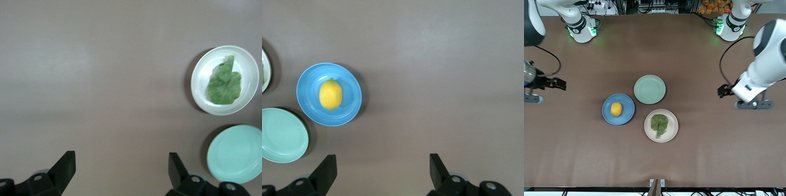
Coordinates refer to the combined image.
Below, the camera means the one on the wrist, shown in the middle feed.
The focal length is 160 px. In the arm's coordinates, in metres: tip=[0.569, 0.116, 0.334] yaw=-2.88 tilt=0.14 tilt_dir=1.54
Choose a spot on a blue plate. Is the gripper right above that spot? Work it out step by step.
Blue plate: pixel (350, 105)
Spot straight below the gripper: (393, 90)
Error right in the image ≈ -0.135 m
Error up in the image ≈ -0.045 m
Image right, in the arm's axes = (cos(yaw), sin(yaw)) = (cos(-2.88), sin(-2.88)) = (-0.966, -0.259)
Image up, in the arm's axes = (-sin(yaw), cos(yaw)) = (0.259, -0.966)
Move = error right × image right + error up × image up = -0.135 × (-0.966, -0.259) + (-0.045) × (0.259, -0.966) = (0.119, 0.078) m
Target = tip + move = (0.569, 0.116) + (0.119, 0.078) = (0.688, 0.194) m
Length of the move = √(0.119² + 0.078²) = 0.142 m
Lined up (within 0.02 m)? 0.142 ≥ 0.02, so no
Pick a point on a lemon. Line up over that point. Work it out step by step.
Lemon: pixel (330, 94)
Spot straight below the gripper: (393, 90)
Error right in the image ≈ -0.174 m
Error up in the image ≈ 0.004 m
Image right, in the arm's axes = (cos(yaw), sin(yaw)) = (cos(-2.88), sin(-2.88)) = (-0.966, -0.259)
Image up, in the arm's axes = (-sin(yaw), cos(yaw)) = (0.259, -0.966)
Move = error right × image right + error up × image up = -0.174 × (-0.966, -0.259) + 0.004 × (0.259, -0.966) = (0.169, 0.041) m
Target = tip + move = (0.569, 0.116) + (0.169, 0.041) = (0.738, 0.157) m
Length of the move = √(0.169² + 0.041²) = 0.174 m
Lined up before moving (within 0.02 m)? 0.174 ≥ 0.02, so no
